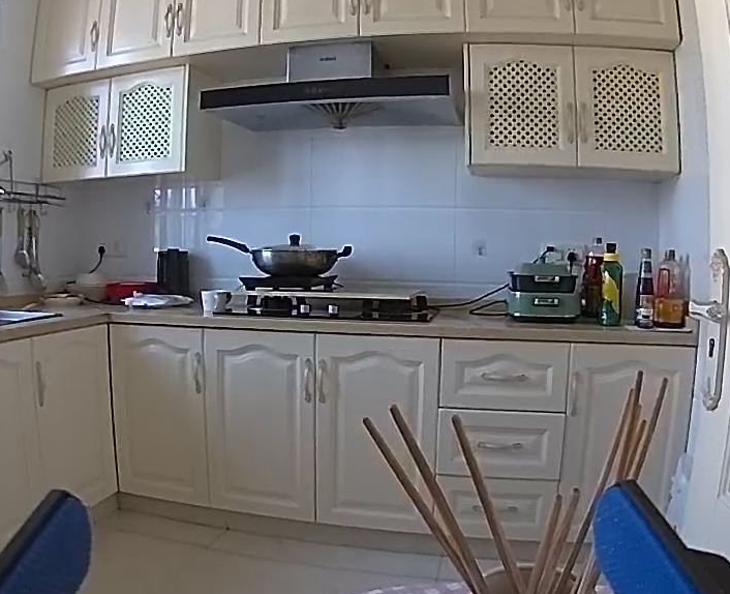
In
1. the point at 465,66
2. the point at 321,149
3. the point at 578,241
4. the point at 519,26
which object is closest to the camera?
the point at 519,26

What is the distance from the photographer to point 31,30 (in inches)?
93.41

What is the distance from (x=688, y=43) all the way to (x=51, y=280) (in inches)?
107.37

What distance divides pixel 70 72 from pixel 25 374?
4.422 feet

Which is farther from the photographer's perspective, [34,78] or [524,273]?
[34,78]

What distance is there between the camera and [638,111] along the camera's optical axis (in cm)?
200.6

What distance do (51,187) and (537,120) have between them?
2063mm

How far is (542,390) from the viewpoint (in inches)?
74.64

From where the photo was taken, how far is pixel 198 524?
2.179 metres

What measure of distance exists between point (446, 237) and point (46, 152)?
1.778 meters

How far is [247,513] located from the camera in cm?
215.5

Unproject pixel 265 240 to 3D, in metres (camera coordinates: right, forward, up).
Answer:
(-0.411, 2.614, 0.234)

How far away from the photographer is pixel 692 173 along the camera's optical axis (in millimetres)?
1875

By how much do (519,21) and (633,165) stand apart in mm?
621

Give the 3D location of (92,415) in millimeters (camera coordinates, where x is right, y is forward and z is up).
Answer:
(-968, 2103, -419)

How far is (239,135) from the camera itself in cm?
263.2

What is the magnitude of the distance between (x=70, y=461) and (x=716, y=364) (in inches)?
76.74

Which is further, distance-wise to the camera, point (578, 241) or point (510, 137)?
point (578, 241)

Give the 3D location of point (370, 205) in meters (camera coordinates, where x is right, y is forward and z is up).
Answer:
(0.023, 2.518, 0.363)

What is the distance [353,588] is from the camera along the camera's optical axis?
1782mm

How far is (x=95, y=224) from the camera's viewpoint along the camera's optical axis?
2.816m

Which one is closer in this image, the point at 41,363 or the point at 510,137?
the point at 41,363

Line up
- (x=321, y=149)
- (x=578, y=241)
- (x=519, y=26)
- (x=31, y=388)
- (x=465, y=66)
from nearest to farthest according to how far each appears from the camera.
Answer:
(x=31, y=388)
(x=519, y=26)
(x=465, y=66)
(x=578, y=241)
(x=321, y=149)
